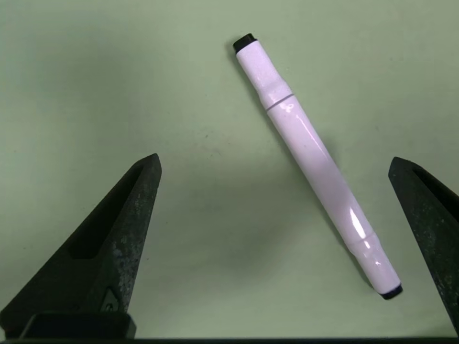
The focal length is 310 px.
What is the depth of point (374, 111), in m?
0.165
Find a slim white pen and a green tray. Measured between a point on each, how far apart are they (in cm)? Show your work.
Slim white pen: at (312, 157), depth ≈ 15.1 cm
Green tray: at (64, 96), depth ≈ 16.1 cm
Difference in the image plane ≈ 13.3 cm
Depth difference = 16.1 - 15.1 = 1.0 cm
Distance = √(difference in the image plane² + depth difference²) = √(13.3² + 1.0²) = 13.3 cm
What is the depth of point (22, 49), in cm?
15.9
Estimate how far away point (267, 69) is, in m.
0.148
